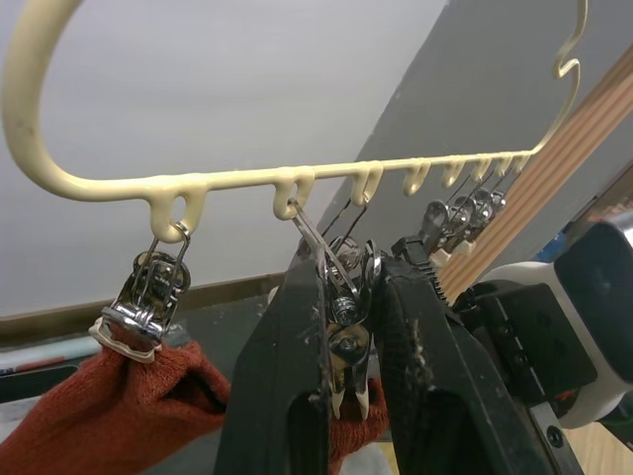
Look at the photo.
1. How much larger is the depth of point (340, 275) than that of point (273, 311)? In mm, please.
27
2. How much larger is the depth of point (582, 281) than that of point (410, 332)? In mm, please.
56
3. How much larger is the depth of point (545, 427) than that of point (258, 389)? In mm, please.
68
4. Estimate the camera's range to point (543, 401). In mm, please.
134
